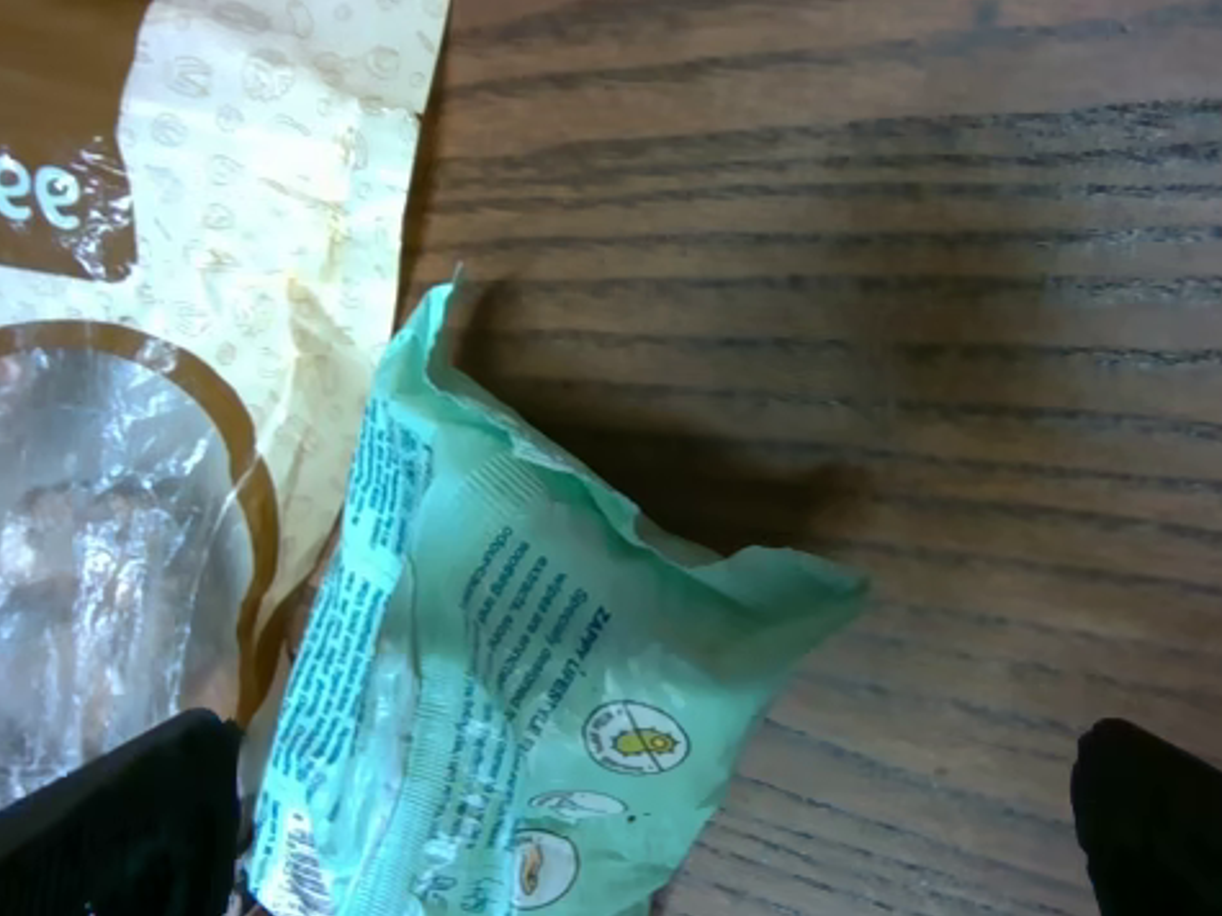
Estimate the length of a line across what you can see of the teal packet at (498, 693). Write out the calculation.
Physical span ≈ 6.9 cm
Edges: (328, 576), (699, 832)
Span in pixels = √((699 − 328)² + (832 − 576)²) = 451 px
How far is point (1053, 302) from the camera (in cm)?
11.3
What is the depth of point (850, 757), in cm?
13.1
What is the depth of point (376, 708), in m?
0.124
